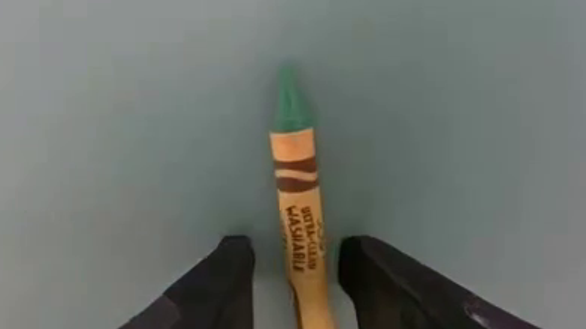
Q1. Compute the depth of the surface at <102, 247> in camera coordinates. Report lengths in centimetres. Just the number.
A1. 10

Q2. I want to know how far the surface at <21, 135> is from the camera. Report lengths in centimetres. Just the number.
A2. 9

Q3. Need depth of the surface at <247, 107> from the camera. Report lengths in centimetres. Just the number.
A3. 9

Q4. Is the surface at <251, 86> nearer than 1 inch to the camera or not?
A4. Nope.

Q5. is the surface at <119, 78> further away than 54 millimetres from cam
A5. Yep.

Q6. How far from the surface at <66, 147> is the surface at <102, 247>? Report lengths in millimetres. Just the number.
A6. 21

